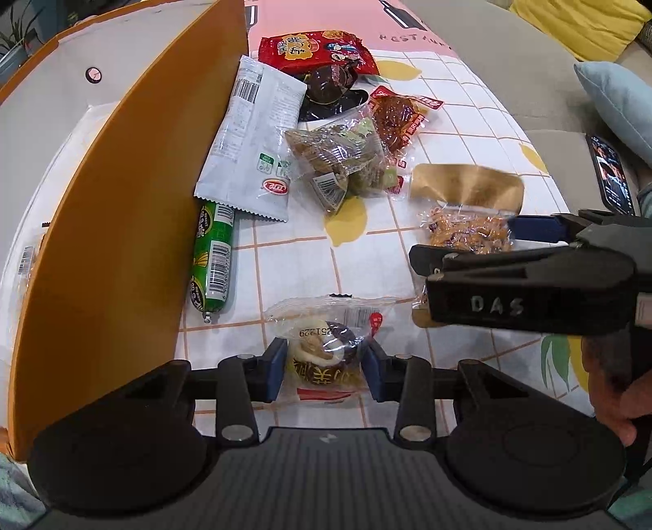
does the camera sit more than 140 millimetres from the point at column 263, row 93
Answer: Yep.
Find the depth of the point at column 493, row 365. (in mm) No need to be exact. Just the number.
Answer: 169
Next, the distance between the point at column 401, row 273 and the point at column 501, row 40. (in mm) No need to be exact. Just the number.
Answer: 598
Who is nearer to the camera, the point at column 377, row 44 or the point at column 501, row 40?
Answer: point at column 377, row 44
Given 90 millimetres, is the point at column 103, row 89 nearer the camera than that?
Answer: Nope.
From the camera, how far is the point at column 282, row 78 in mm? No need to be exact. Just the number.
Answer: 208
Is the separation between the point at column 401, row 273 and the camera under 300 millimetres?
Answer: Yep.
